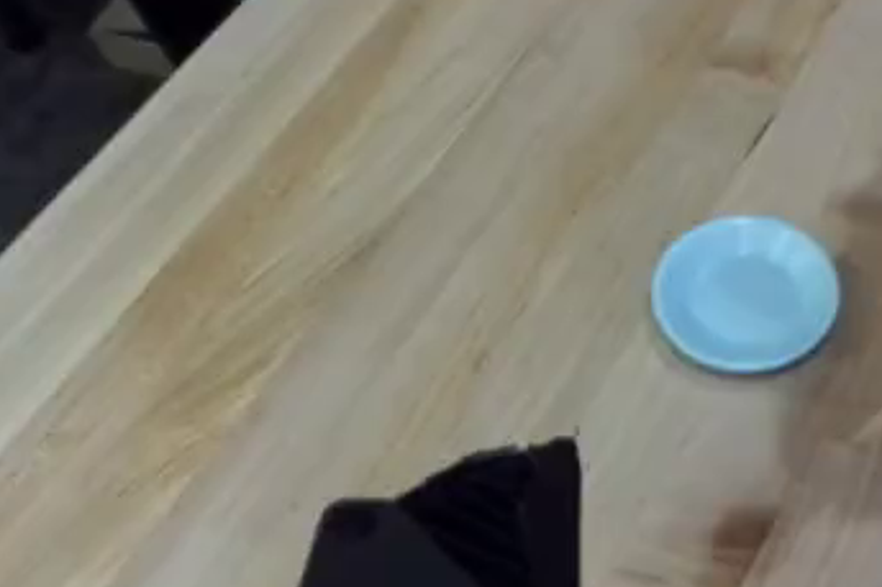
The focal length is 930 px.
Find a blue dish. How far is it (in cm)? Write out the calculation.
Location: (747, 290)
Edge pixels: (652, 296), (839, 296)
Apparent span = 839 − 652 = 187 px
True span ≈ 7.9 cm
Depth = focal length × true span / apparent span = 930 × 7.9 / 187 = 39.3 cm
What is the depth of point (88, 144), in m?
1.75
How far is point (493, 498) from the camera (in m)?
0.12
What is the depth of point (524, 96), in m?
0.49
